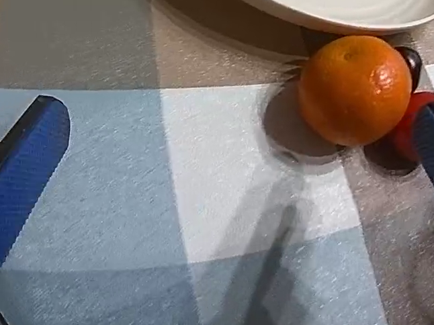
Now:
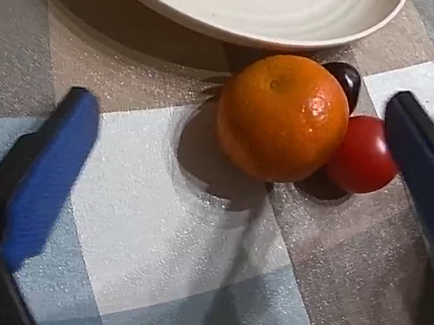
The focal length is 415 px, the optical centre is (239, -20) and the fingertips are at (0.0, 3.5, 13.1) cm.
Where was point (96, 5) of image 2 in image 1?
[192, 0]
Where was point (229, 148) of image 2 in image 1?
[308, 114]
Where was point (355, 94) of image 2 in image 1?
[417, 73]
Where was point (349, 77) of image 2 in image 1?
[411, 58]
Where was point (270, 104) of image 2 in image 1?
[344, 70]
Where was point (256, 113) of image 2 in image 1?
[332, 78]
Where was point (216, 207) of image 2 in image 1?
[296, 170]
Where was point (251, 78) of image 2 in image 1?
[327, 53]
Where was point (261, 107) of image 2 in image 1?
[336, 73]
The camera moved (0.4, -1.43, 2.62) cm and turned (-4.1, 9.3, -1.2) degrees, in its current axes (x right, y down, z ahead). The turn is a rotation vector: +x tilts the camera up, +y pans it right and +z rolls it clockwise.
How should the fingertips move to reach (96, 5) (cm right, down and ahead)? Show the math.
Match in image 1: (192, 0)
Lens distortion: small
Corrected for the turn = (192, 0) rotated by (4.1, -9.3, 1.2) degrees = (122, -31)
Shift in y = -31 - 5 = -36 px
Pixels from centre = -31 - (-20) = -11 px
Depth = (focal length * move down - pixels from centre * move ahead) / shift = (415 * (-1.43) - (-11) * 2.62) / (-36) = (-593.45 - (-28.82)) / (-36) = -564.63 / (-36) = 15.7 cm
Right of the camera: about -5.7 cm
Down from the camera: about 1.0 cm
From the fingertips = (right, down, depth) - fingertips = (-5.7, 1.0, 15.7) - (0.0, 3.5, 13.1) = (-5.7, -2.5, 2.6) cm
Between the fingers? no
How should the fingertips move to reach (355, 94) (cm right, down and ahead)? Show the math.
Match in image 1: (417, 73)
Lens distortion: large, but it mostly cancels out here
Corrected for the turn = (417, 73) rotated by (4.1, -9.3, 1.2) degrees = (339, 41)
Shift in y = 41 - 94 = -53 px
Pixels from centre = 41 - (-20) = 61 px
Depth = (focal length * move down - pixels from centre * move ahead) / shift = (415 * (-1.43) - 61 * 2.62) / (-53) = (-593.45 - 159.82) / (-53) = -753.27 / (-53) = 14.2 cm
Right of the camera: about 4.2 cm
Down from the camera: about 4.1 cm
From the fingertips = (right, down, depth) - fingertips = (4.2, 4.1, 14.2) - (0.0, 3.5, 13.1) = (4.2, 0.6, 1.1) cm
Between the fingers? maybe
